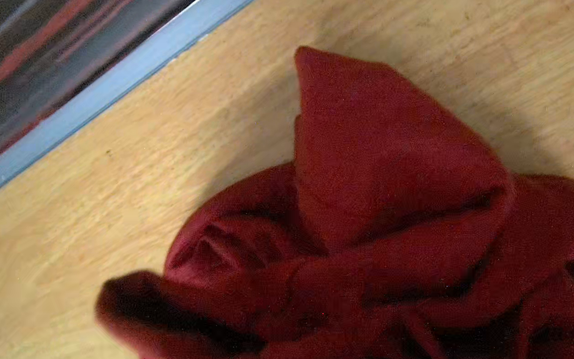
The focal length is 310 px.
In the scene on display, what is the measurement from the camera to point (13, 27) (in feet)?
0.627

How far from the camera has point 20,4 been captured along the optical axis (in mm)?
183

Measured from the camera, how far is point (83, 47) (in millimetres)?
210

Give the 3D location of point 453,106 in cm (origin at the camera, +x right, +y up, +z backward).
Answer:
(7.6, 3.1, -13.2)

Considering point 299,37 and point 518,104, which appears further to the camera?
point 299,37

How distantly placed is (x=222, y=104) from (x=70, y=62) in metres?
0.107

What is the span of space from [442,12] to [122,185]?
0.195 m

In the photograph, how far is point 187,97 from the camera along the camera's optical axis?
0.188 metres

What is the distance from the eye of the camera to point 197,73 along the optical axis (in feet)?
0.612

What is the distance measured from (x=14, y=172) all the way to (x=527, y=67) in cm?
31.1

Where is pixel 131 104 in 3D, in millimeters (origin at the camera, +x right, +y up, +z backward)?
(-91, 41, -203)

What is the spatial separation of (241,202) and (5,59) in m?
0.165

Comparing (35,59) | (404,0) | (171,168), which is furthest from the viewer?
(35,59)

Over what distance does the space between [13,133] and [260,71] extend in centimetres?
18.5

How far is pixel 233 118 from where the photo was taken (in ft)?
0.575

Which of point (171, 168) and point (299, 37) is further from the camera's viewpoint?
point (171, 168)

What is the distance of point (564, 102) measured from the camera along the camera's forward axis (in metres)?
0.115

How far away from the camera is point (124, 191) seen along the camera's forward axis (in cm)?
20.1

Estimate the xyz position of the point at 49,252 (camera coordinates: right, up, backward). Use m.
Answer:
(-0.151, -0.045, -0.222)

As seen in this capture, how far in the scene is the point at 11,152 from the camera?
0.242 m

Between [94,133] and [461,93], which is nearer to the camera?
[461,93]

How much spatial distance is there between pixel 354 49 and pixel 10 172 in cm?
24.3

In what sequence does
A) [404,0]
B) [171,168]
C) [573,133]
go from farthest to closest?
[171,168] > [404,0] > [573,133]
